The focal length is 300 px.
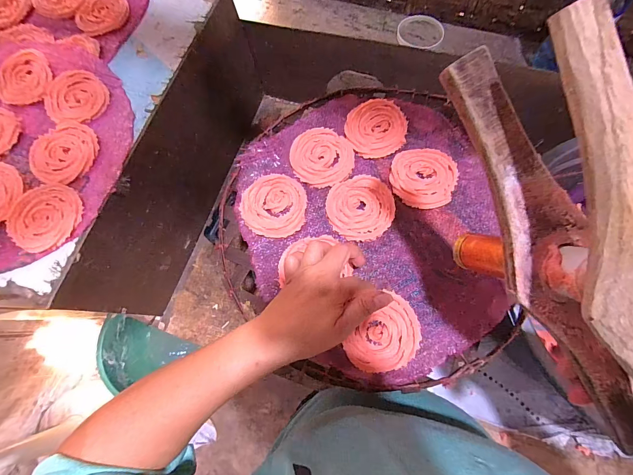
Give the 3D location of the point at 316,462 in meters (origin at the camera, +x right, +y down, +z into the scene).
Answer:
(0.000, 0.171, 0.231)

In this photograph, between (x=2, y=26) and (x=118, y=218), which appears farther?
(x=2, y=26)

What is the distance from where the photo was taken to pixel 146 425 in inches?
9.50

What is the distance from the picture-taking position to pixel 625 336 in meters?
0.15

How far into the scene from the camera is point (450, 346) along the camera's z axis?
0.32m

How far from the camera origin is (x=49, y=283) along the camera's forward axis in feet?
1.14

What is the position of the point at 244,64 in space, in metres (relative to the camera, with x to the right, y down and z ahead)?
(-0.129, -0.308, 0.538)

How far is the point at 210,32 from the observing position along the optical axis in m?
0.46

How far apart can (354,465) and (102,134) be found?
1.554 feet

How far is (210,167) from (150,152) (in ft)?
0.44

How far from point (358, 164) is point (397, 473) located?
0.32m

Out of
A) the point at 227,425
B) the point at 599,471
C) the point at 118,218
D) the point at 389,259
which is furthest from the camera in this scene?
the point at 227,425

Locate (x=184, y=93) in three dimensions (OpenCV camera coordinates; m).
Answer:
(-0.196, -0.214, 0.448)

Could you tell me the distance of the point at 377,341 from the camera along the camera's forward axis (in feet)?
1.06

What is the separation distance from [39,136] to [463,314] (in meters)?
0.57

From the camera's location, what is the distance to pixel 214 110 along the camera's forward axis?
51.3 centimetres

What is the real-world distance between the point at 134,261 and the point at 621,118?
524mm

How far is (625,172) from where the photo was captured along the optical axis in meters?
0.13

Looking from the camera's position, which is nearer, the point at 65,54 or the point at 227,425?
the point at 65,54

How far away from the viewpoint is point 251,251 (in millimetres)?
373

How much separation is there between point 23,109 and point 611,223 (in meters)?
0.63

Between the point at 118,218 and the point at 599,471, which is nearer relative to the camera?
the point at 118,218

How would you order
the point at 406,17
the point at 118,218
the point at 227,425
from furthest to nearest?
the point at 227,425
the point at 406,17
the point at 118,218
